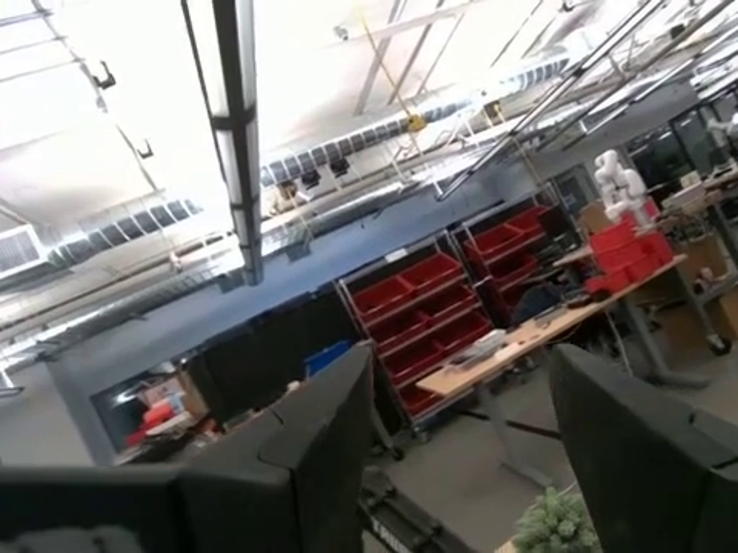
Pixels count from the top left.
- depth at point column 660, row 277: 3.22 m.
- larger camera distance point column 13, row 426 or point column 322, row 29: Point column 13, row 426.
- measured distance point column 660, row 277 to point column 632, row 195: 0.59 m.
